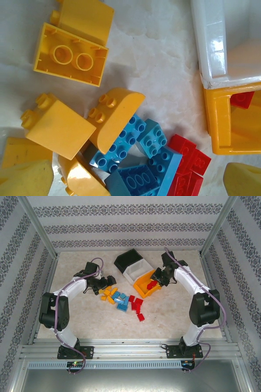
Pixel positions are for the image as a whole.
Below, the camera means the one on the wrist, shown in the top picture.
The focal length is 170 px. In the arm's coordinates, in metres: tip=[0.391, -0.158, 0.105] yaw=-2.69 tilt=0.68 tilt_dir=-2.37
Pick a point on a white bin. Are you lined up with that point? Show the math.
White bin: at (210, 44)
Where the gripper would land if lowered straight down: (94, 134)
Offset right in the image ≈ 0.137 m
Offset up in the image ≈ 0.077 m
Image right, in the arm's axes = (cos(yaw), sin(yaw)) = (cos(-2.69), sin(-2.69)) = (-0.900, -0.436)
Image up, in the arm's axes = (-sin(yaw), cos(yaw)) = (0.436, -0.900)
Move = offset right * image right + offset up * image up = 0.137 * (-0.900, -0.436) + 0.077 * (0.436, -0.900) = (-0.090, -0.129) m
Target = tip + move = (0.391, -0.158) + (-0.090, -0.129) = (0.301, -0.287) m
Length of the move = sqrt((-0.090)^2 + (-0.129)^2) = 0.157 m
Lined up (within 0.02 m)? 0.157 >= 0.02, so no
